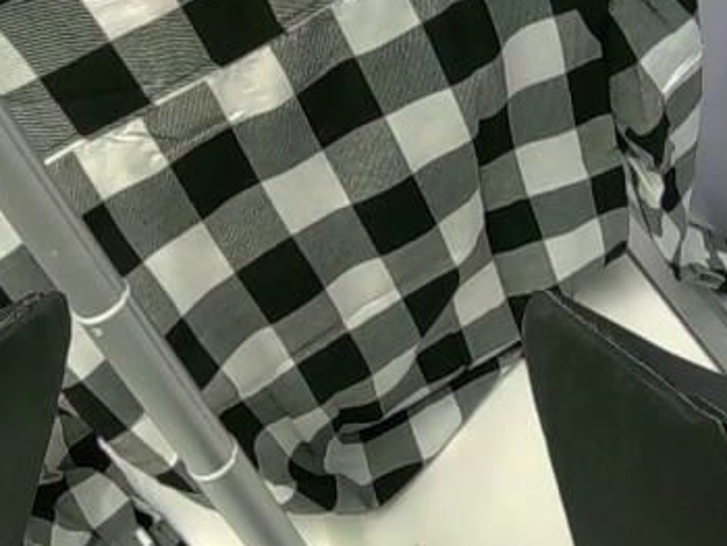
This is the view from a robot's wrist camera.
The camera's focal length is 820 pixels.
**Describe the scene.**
A crumpled black, white and grey checkered fabric fills most of the view, lying over a white surface. A grey segmented pole crosses the left side, and dark gripper fingers show at the lower left and lower right.

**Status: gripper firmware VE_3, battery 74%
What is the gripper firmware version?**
The gripper firmware version is VE_3.

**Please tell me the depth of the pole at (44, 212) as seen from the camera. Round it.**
0.25 m.

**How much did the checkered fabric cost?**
I can't tell the fabric's price from a photo.

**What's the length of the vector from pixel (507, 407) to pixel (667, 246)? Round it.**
0.16 m.

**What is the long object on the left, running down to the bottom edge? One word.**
Pole

